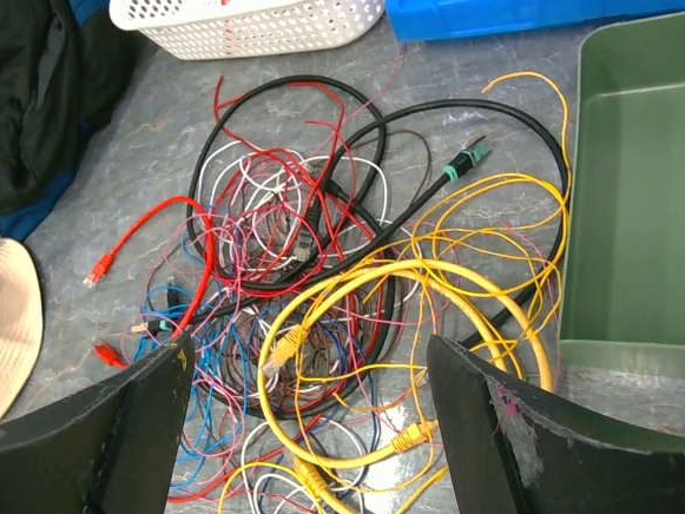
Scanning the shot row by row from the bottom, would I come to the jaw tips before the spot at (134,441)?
no
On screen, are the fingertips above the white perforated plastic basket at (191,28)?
no
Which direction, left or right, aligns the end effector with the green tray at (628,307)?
right
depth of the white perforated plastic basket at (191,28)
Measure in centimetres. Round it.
about 47 centimeters
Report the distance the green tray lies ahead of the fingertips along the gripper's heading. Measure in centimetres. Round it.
about 8 centimeters
